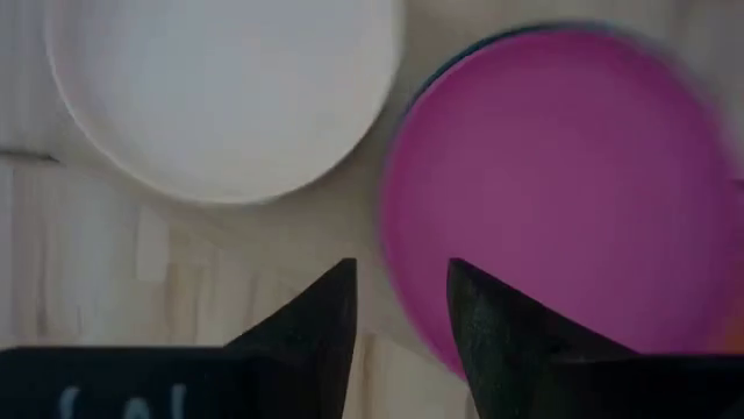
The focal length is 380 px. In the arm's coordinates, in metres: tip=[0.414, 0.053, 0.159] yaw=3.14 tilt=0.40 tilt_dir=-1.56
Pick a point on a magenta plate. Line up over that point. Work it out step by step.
Magenta plate: at (559, 170)
Going straight down, the gripper lands at: (395, 258)
Offset right in the picture: about 0.094 m
Offset up in the picture: about 0.048 m
Picture right, in the arm's axes = (cos(yaw), sin(yaw)) = (cos(3.14), sin(3.14)) = (-1.000, 0.002)
Picture up, in the arm's axes = (-sin(yaw), cos(yaw)) = (-0.002, -1.000)
Move = offset right * picture right + offset up * picture up = 0.094 * (-1.000, 0.002) + 0.048 * (-0.002, -1.000) = (-0.094, -0.048) m
Target = tip + move = (0.414, 0.053) + (-0.094, -0.048) = (0.320, 0.005) m
Distance to move = sqrt((-0.094)^2 + (-0.048)^2) = 0.106 m
Lined up before the move (within 0.02 m)? 0.106 >= 0.02, so no
